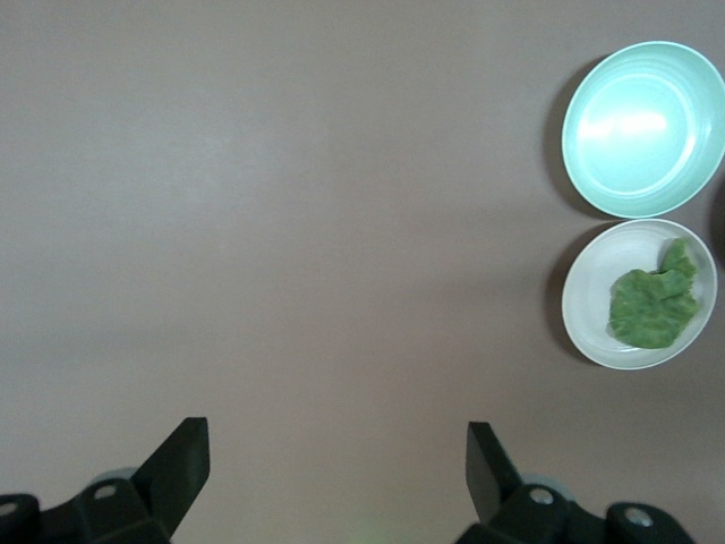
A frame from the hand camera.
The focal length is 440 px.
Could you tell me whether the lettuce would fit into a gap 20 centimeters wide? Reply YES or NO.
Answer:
YES
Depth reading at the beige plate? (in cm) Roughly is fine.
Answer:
58 centimeters
